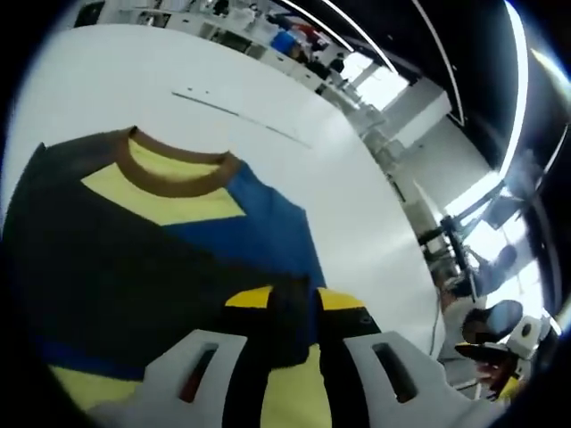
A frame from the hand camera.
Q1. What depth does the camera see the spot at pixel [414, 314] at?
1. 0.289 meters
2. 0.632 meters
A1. 1. 0.289 meters

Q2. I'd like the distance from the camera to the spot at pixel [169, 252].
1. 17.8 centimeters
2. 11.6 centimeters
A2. 2. 11.6 centimeters

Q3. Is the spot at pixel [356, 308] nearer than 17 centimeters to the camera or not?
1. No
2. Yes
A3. 2. Yes

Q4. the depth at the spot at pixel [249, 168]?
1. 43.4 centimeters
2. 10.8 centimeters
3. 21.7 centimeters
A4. 3. 21.7 centimeters

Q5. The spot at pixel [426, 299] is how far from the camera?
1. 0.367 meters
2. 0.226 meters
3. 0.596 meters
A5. 1. 0.367 meters

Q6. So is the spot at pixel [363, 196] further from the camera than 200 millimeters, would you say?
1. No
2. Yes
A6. 2. Yes

